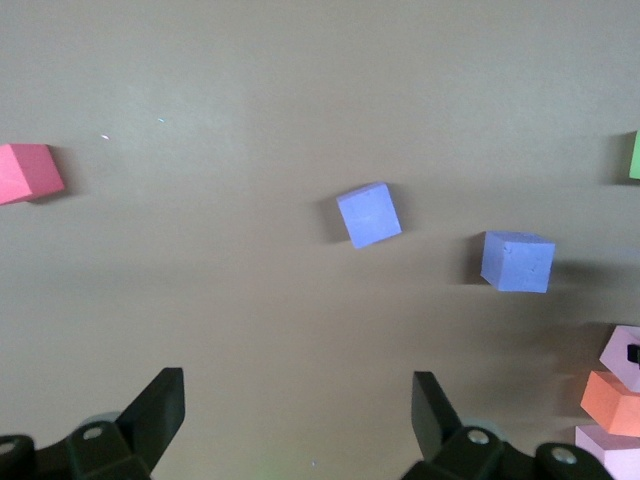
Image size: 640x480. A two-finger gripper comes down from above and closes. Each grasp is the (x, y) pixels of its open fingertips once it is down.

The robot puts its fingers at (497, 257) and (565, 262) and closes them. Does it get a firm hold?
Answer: No

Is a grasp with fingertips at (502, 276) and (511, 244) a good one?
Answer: No

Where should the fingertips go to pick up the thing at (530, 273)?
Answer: [[498, 292], [515, 227]]

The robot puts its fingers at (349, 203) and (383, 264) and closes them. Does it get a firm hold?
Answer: No

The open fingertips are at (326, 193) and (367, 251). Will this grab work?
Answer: Yes

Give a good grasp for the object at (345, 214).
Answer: [[336, 224], [398, 201]]

